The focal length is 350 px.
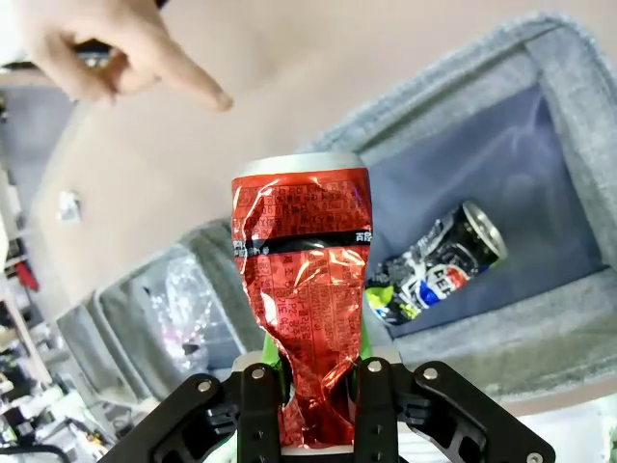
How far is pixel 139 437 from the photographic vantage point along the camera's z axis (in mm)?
79

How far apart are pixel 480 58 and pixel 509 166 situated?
0.311 feet

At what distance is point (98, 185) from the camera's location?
1.755 feet

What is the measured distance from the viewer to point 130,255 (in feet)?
1.762

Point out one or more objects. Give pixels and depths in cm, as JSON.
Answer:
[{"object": "can", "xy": [303, 310], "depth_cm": 11.0}]

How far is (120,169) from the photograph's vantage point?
0.485 m

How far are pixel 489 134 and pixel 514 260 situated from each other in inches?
4.00

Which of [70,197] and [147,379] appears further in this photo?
[70,197]

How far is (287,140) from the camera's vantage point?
1.081ft

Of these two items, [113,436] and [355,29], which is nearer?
[355,29]

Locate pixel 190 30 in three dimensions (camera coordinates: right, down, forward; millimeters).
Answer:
(-135, -243, 347)

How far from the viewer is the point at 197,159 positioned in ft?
1.303

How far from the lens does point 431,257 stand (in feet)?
0.831

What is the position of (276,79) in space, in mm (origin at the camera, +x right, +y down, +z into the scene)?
(-29, -153, 316)

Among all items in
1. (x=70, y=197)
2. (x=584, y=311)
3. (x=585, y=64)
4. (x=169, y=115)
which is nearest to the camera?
(x=585, y=64)

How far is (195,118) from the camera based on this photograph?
380 mm

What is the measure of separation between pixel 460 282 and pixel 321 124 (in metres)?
0.180

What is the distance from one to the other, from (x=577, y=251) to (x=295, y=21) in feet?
1.035
